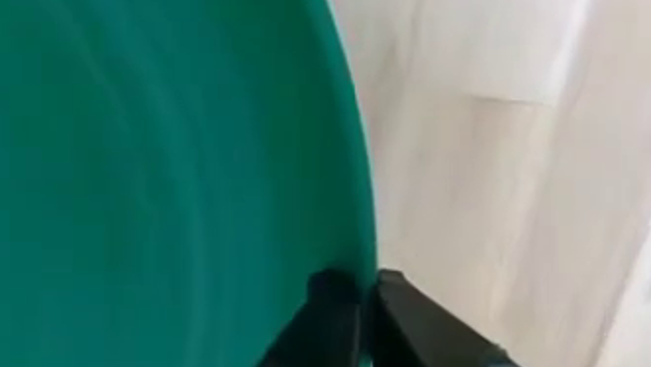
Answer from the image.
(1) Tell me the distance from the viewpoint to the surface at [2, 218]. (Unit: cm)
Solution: 13.1
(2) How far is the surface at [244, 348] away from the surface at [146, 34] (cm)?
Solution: 6.7
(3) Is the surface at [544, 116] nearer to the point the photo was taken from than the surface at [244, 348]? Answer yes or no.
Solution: no
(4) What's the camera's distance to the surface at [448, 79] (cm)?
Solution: 15.4
